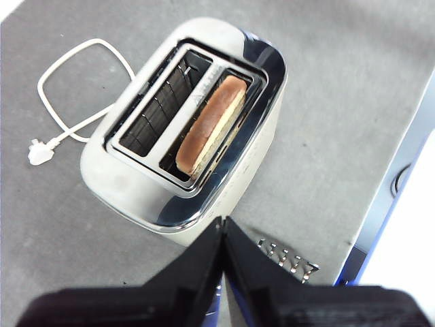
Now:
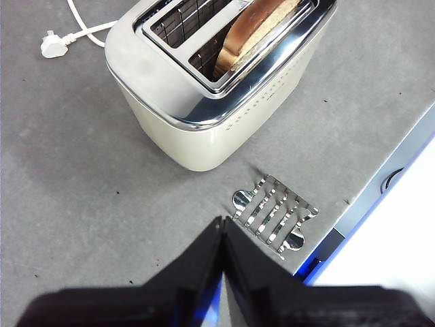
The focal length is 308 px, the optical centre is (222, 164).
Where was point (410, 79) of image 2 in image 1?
[382, 104]
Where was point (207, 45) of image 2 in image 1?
[174, 144]
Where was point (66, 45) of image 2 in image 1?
[52, 150]
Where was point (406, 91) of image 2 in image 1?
[381, 117]
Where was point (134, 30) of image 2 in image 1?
[105, 148]
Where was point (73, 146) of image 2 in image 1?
[74, 245]
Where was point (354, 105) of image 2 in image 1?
[333, 143]
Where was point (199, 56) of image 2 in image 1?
[170, 154]
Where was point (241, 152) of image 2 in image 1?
[235, 214]
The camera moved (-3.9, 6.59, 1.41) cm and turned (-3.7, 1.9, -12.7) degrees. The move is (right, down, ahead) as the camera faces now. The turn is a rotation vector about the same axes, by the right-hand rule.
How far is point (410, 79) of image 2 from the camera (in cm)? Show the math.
Match in image 1: (382, 104)
Lens distortion: small
Without the rotation = (382, 104) rotated by (3.7, -1.9, 12.7) degrees = (382, 120)
Parallax in y = 120 - 79 = 41 px
Pixels from centre = 120 - 164 = -44 px
Depth = (focal length * move down - pixels from centre * move ahead) / parallax = (308 * 6.59 - (-44) * 1.41) / 41 = (2029.72 - (-62.04)) / 41 = 2091.76 / 41 = 51.0 cm
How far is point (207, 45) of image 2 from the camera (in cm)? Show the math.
Match in image 1: (174, 144)
Lens distortion: small
Without the rotation = (174, 144) rotated by (3.7, -1.9, 12.7) degrees = (171, 113)
Parallax in y = 113 - 45 = 68 px
Pixels from centre = 113 - 164 = -51 px
Depth = (focal length * move down - pixels from centre * move ahead) / parallax = (308 * 6.59 - (-51) * 1.41) / 68 = (2029.72 - (-71.91)) / 68 = 2101.63 / 68 = 30.9 cm
